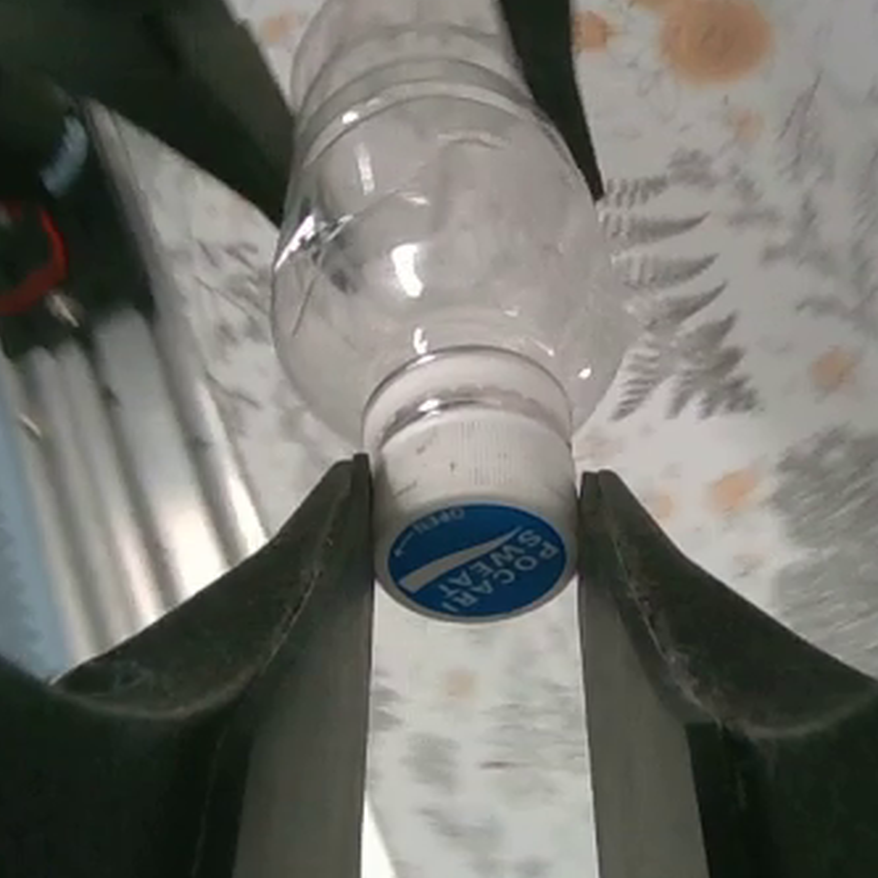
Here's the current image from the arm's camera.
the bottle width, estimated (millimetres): 62
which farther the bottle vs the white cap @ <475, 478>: bottle
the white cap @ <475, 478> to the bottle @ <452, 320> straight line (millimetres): 34
